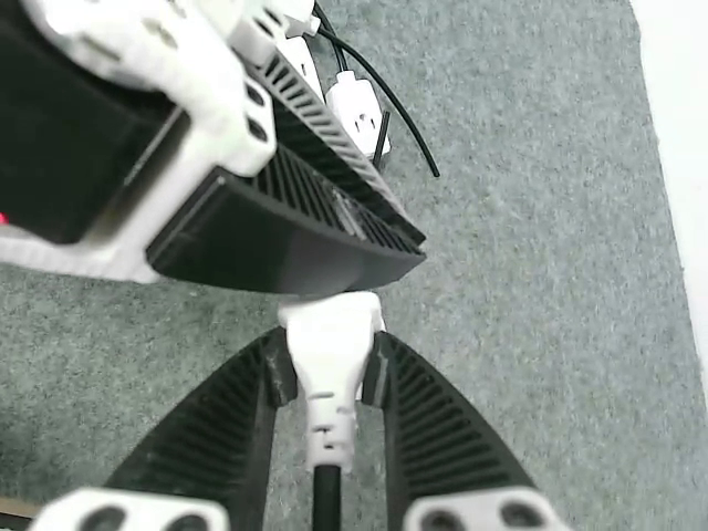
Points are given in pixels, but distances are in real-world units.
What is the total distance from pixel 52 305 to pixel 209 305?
8.0 centimetres

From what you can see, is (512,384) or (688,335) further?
(688,335)

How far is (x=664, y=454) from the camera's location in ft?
1.39

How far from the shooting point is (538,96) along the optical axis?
422 mm

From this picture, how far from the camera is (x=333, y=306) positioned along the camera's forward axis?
0.433ft

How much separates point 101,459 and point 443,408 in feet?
0.76

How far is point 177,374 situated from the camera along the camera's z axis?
28.5 centimetres

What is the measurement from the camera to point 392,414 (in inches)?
4.07

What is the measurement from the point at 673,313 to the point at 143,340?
441 mm

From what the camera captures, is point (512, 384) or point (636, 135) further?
point (636, 135)

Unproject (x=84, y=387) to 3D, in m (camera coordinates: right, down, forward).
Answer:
(-0.140, 0.067, 0.266)

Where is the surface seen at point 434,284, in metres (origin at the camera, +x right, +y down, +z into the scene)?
(0.061, 0.018, 0.360)

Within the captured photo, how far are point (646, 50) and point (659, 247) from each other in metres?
0.18

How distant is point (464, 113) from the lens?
15.29 inches

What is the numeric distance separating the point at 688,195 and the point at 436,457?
0.47 m

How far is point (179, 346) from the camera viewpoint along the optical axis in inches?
11.31

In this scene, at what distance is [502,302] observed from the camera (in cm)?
38.1

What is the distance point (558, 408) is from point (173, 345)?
0.28m

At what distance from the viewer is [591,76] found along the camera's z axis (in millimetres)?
454

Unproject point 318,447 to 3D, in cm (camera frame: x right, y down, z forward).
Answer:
(-0.8, 4.5, 12.0)

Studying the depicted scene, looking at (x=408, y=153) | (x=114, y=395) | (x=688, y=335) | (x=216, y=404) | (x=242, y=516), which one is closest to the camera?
(x=242, y=516)

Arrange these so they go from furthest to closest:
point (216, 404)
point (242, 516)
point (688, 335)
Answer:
point (688, 335) > point (216, 404) > point (242, 516)

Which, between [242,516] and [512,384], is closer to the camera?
[242,516]
